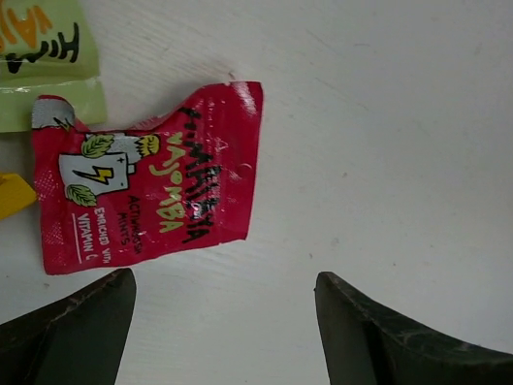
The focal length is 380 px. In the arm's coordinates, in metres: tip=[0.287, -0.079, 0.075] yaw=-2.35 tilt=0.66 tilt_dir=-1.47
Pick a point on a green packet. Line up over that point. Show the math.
Green packet: at (4, 52)
Going straight down, the gripper lands at: (181, 233)
Error right in the picture ~ -0.062 m
Error up in the picture ~ 0.081 m
Picture right, in the arm's axes = (cos(yaw), sin(yaw)) = (cos(-2.35), sin(-2.35)) = (-0.703, -0.711)
Picture up, in the arm's axes = (-sin(yaw), cos(yaw)) = (0.711, -0.703)
Move = error right * picture right + error up * picture up = -0.062 * (-0.703, -0.711) + 0.081 * (0.711, -0.703) = (0.101, -0.013) m
Goal = tip + move = (0.287, -0.079) + (0.101, -0.013) = (0.388, -0.092) m
Distance to move = sqrt(0.101**2 + (-0.013)**2) = 0.102 m
Lined up to begin with (within 0.02 m)? 0.102 >= 0.02, so no
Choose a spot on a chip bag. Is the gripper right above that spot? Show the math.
Chip bag: at (152, 189)
Going straight down, the gripper lands at: (181, 233)
Error right in the picture ~ -0.014 m
Error up in the picture ~ 0.027 m
Picture right, in the arm's axes = (cos(yaw), sin(yaw)) = (cos(-2.35), sin(-2.35)) = (-0.703, -0.711)
Picture up, in the arm's axes = (-sin(yaw), cos(yaw)) = (0.711, -0.703)
Move = error right * picture right + error up * picture up = -0.014 * (-0.703, -0.711) + 0.027 * (0.711, -0.703) = (0.029, -0.009) m
Goal = tip + move = (0.287, -0.079) + (0.029, -0.009) = (0.316, -0.088) m
Distance to move = sqrt(0.029**2 + (-0.009)**2) = 0.030 m
Lined up (within 0.02 m)? 0.030 >= 0.02, so no
